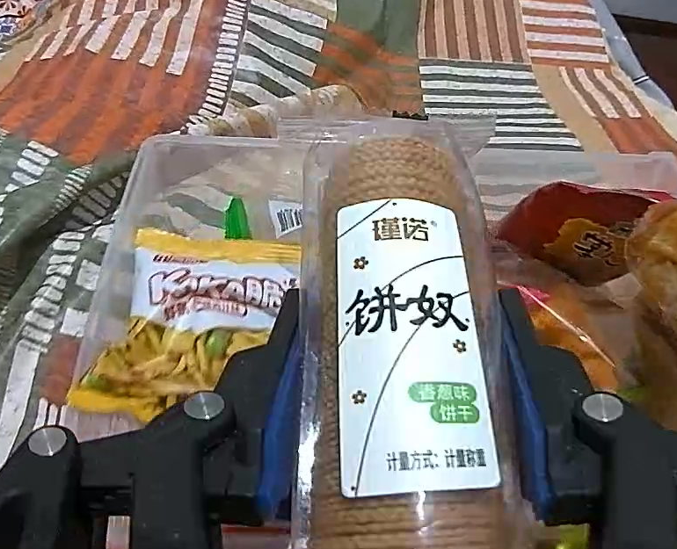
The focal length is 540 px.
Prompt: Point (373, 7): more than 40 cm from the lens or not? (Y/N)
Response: Y.

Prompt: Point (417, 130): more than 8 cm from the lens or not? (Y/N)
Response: Y.

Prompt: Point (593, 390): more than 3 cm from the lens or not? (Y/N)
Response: Y.

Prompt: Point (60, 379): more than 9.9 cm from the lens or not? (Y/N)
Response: Y.

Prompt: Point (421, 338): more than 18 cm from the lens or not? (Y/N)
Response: N.

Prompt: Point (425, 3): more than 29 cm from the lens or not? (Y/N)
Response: Y.

